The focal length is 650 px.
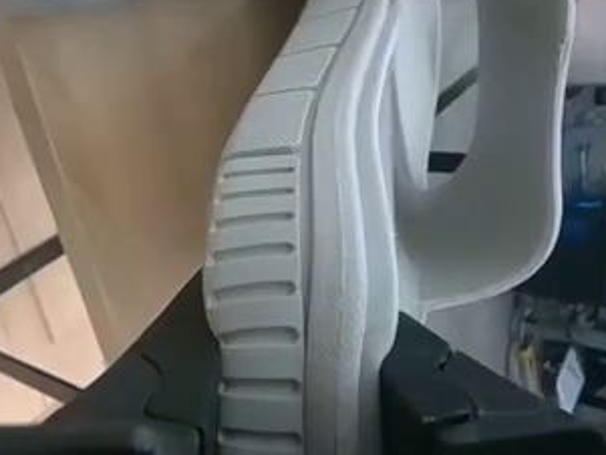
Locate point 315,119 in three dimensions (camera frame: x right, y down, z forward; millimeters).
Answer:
(2, -16, 98)

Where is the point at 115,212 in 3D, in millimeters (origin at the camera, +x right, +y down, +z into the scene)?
(-53, -4, 179)

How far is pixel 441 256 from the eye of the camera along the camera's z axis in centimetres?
21.0

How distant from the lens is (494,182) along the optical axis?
0.198 metres

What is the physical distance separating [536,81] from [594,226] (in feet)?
10.411

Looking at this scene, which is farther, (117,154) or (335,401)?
(117,154)

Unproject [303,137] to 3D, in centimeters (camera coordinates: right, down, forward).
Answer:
(0.0, -1.3, 9.5)

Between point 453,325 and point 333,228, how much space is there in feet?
10.004

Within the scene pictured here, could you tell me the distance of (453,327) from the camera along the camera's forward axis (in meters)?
3.037

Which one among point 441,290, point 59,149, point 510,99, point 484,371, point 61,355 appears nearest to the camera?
point 484,371

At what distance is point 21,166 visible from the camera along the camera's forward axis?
303 mm

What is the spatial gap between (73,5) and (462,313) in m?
3.084

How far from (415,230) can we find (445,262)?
0.52 inches

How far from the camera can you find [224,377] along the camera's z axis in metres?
0.077

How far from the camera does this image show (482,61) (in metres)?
0.186

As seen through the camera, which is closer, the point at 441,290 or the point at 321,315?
the point at 321,315

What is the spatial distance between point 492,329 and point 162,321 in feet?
11.508

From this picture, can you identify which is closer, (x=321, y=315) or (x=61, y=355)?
(x=321, y=315)

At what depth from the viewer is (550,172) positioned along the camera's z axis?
0.191m

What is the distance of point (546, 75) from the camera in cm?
18.2

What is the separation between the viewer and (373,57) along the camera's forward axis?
11.3cm

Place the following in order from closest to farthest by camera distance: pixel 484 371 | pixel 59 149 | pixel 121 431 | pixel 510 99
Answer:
1. pixel 121 431
2. pixel 484 371
3. pixel 59 149
4. pixel 510 99

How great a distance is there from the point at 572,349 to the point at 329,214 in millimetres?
4203
